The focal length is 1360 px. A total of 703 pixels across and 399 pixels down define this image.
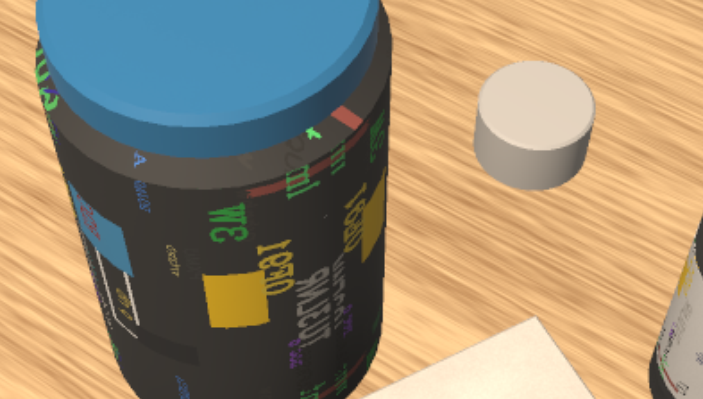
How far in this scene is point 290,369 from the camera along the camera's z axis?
0.377 m

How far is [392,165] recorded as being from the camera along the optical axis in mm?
473

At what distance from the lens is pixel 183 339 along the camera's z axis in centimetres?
36.0

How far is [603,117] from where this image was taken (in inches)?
19.12

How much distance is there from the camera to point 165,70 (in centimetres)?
29.6

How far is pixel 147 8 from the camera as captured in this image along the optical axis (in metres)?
0.307
